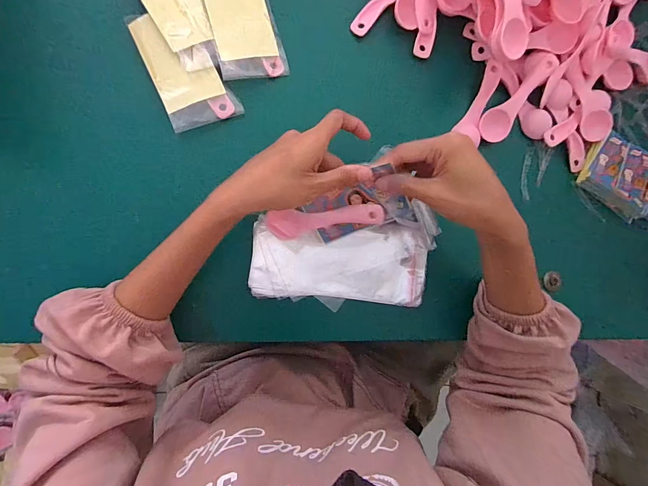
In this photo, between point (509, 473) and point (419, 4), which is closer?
point (509, 473)

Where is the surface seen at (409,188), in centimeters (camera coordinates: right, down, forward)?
(7.3, -4.6, 29.1)

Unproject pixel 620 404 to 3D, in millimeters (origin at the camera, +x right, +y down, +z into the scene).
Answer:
(975, 532, 1131)

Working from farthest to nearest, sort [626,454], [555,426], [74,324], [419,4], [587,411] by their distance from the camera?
[587,411] → [626,454] → [419,4] → [555,426] → [74,324]

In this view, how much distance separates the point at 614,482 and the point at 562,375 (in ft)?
4.47

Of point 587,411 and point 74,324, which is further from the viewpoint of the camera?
point 587,411

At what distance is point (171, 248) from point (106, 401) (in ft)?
0.42

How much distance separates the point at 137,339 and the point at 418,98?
383 mm

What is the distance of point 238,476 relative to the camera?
0.26 meters

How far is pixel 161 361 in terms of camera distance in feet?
0.94

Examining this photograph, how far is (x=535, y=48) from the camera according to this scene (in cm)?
39.0

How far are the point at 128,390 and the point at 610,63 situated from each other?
0.62 m

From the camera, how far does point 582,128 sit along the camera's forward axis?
1.356ft

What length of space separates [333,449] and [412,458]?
0.07 m

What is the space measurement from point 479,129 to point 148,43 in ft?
1.16

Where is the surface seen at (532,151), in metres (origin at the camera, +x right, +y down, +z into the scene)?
(0.249, -0.109, 0.410)

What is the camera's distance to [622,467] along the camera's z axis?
3.821 ft

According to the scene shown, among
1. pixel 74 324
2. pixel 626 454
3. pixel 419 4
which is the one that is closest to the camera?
pixel 74 324

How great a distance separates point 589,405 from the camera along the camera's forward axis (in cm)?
124.9

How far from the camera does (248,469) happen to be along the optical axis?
0.27m

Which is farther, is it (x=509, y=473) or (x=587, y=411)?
(x=587, y=411)

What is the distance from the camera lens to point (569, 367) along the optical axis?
1.070 ft

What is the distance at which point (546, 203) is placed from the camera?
0.40m
